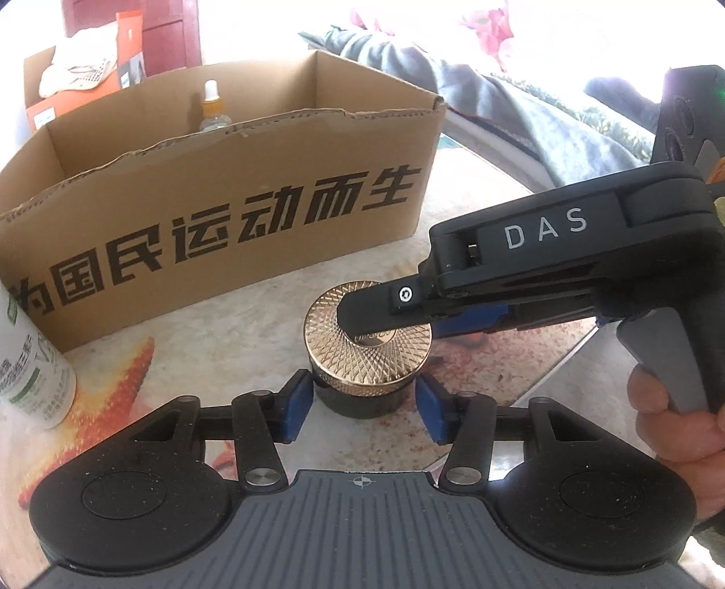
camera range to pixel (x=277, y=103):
0.305 m
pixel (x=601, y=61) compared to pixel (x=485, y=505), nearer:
Pixel (x=485, y=505)
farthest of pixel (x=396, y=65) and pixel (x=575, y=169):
Pixel (x=396, y=65)
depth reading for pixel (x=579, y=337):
0.201 m
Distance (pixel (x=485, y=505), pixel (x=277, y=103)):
0.368 m
